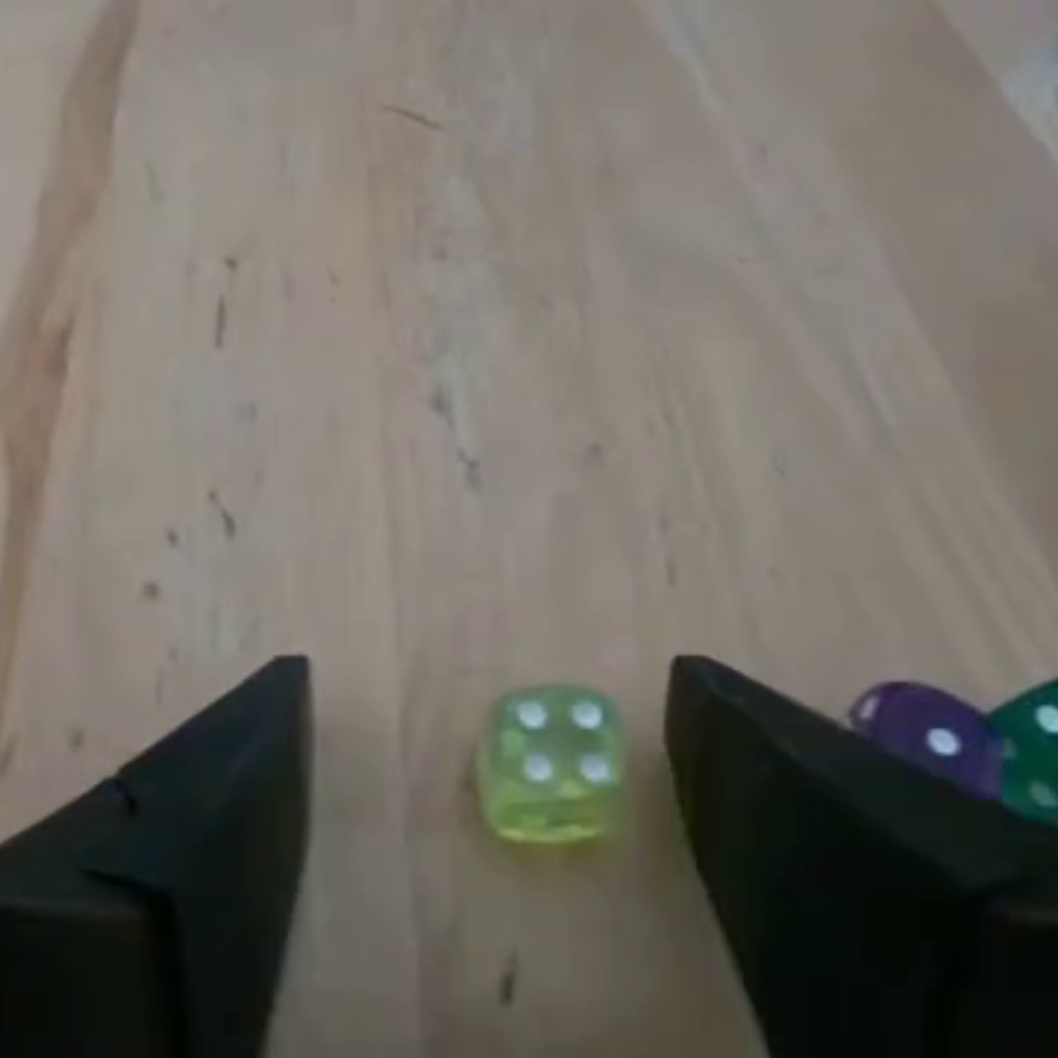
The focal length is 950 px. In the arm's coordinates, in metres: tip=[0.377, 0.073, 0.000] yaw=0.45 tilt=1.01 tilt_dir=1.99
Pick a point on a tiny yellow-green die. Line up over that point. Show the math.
Tiny yellow-green die: pixel (551, 768)
Where the gripper would land: (486, 699)
Error right in the image ≈ 0.006 m
Error up in the image ≈ -0.010 m
Image right, in the arm's axes = (cos(yaw), sin(yaw)) = (cos(0.45), sin(0.45)) = (0.900, 0.435)
Image up, in the arm's axes = (-sin(yaw), cos(yaw)) = (-0.435, 0.900)
Move = error right × image right + error up × image up = 0.006 × (0.900, 0.435) + (-0.010) × (-0.435, 0.900) = (0.010, -0.006) m
Target = tip + move = (0.377, 0.073) + (0.010, -0.006) = (0.387, 0.067) m
Length of the move = √(0.010² + (-0.006)²) = 0.012 m
Lined up before moving (within 0.02 m)? 0.012 < 0.02, so yes
